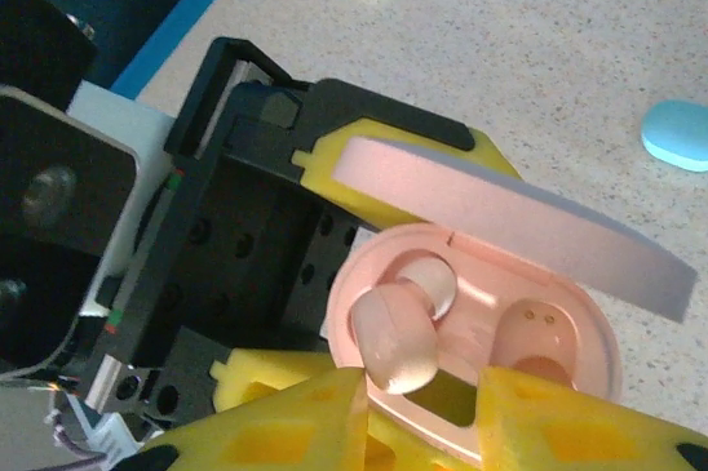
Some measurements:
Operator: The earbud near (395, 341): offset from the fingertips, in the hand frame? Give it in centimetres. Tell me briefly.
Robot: Approximately 0.5 centimetres left, 1.1 centimetres up and 0.1 centimetres forward.
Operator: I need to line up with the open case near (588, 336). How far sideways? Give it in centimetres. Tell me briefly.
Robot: Should be 3.0 centimetres right.
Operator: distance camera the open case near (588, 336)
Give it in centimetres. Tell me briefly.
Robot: Maybe 9.3 centimetres.
